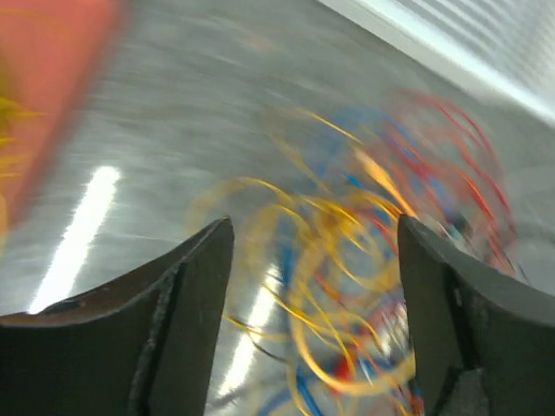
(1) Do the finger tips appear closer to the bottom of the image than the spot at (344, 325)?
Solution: No.
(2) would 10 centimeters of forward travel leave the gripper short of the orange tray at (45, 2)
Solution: yes
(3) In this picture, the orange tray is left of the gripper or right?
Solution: In the photo, the orange tray is found to the left of the gripper.
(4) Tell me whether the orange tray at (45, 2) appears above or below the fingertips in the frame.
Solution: In the frame, the orange tray at (45, 2) is above the fingertips.
